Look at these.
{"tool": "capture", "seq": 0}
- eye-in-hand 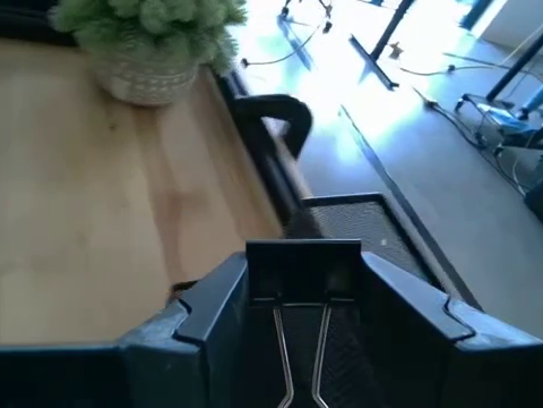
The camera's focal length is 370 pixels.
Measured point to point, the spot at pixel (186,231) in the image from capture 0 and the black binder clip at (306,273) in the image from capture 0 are 17.0cm apart.
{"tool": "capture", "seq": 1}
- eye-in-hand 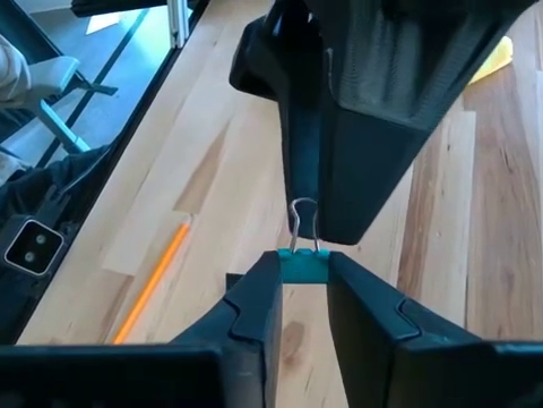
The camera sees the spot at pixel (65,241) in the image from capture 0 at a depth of 22.5cm.
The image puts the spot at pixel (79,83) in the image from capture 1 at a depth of 223.1cm.
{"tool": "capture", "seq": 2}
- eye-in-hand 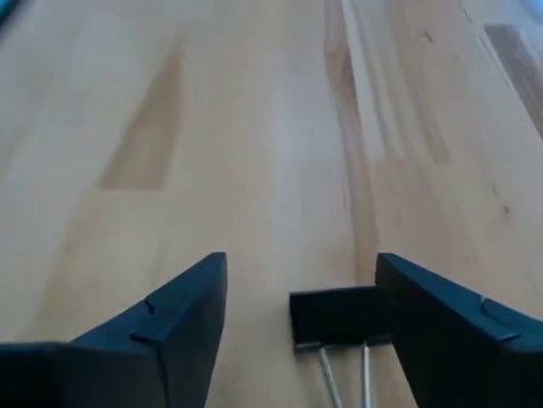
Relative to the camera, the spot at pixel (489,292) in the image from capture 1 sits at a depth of 23.8cm.
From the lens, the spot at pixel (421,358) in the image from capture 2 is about 8.1cm away.
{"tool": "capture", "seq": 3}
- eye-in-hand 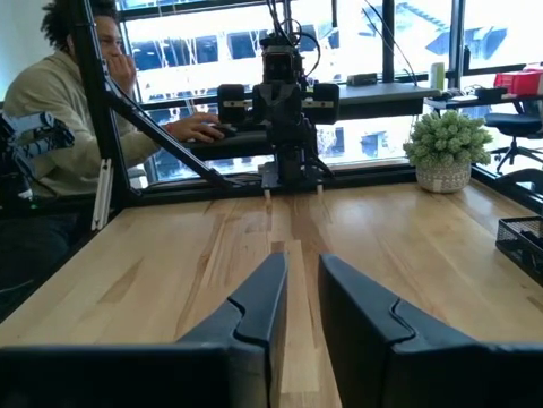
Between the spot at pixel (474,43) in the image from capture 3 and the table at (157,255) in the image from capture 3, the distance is 357.9cm.
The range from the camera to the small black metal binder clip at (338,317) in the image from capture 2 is 12.3cm.
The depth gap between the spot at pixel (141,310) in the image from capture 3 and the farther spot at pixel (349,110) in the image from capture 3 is 60.4cm.
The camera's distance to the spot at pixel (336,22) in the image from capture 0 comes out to 321.1cm.
